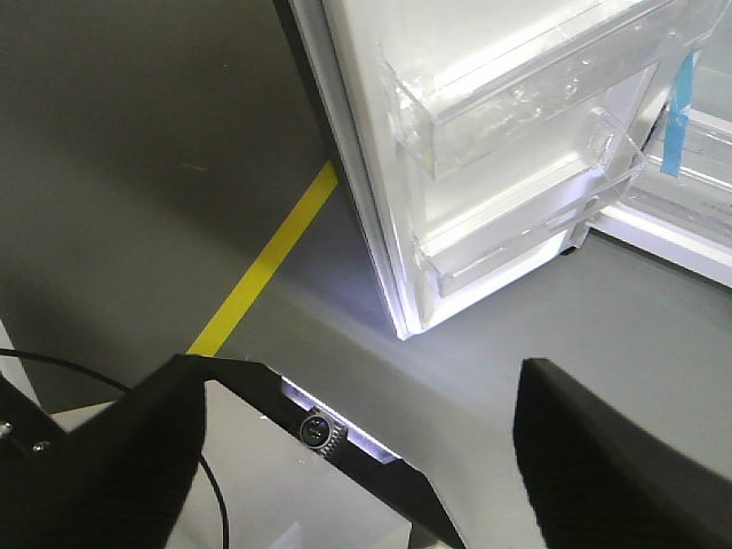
Relative to my fingertips, how far to the side is the fridge near (496, 130), in centimeters? -> Close to 10.8 cm right.
Along the approach direction, how far must the gripper still advance to reach the fridge near (496, 130), in centimeters? -> I'd say 36.1 cm.
